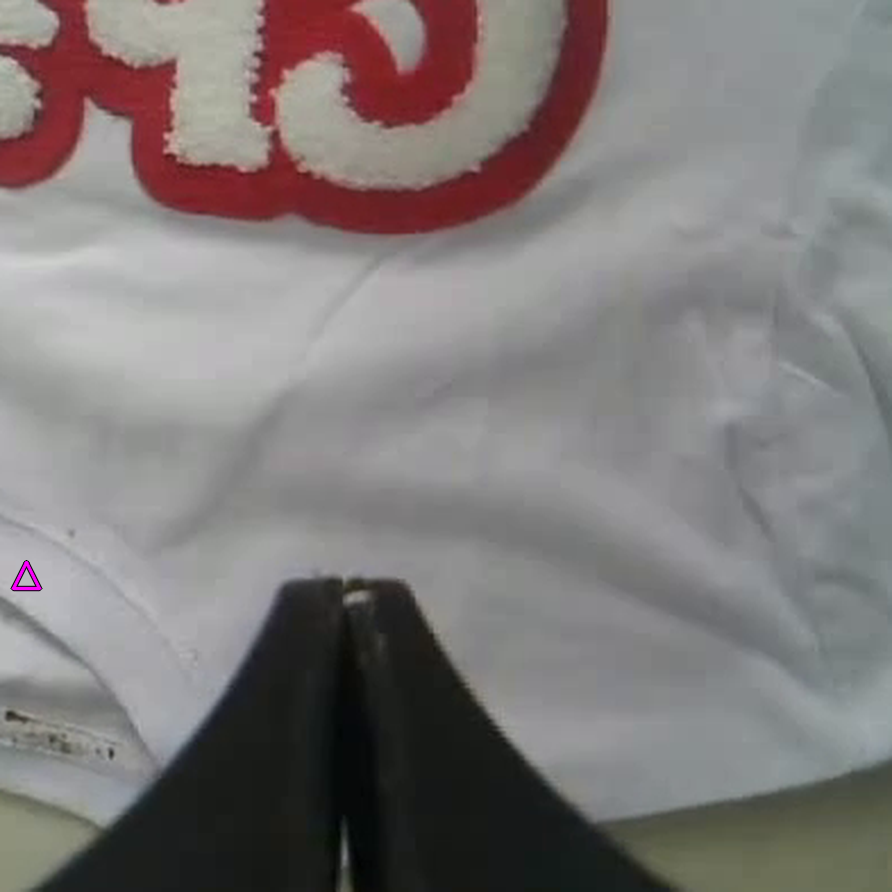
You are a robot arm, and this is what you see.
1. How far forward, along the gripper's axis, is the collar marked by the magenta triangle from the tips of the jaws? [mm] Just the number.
140
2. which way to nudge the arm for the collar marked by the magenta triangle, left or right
left
